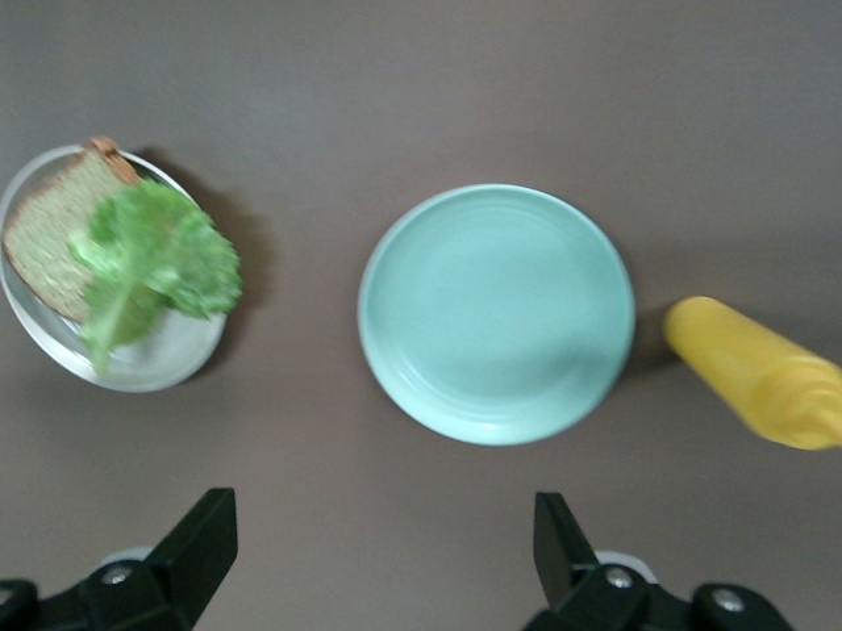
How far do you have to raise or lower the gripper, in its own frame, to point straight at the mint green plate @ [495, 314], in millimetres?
35 millimetres up.
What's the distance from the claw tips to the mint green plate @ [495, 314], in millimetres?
247 millimetres.
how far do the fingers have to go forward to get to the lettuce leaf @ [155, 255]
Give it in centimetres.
22.3 centimetres.
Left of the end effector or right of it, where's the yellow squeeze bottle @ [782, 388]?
Right.
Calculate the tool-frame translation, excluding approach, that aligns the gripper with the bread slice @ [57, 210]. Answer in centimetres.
26.7 centimetres to the left, 11.5 centimetres up.
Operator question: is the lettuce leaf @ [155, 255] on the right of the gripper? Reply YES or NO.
NO.
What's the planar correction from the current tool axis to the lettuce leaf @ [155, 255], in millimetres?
186 millimetres to the left, 81 millimetres up.
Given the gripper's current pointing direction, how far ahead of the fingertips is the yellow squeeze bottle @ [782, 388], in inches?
3.2 inches.
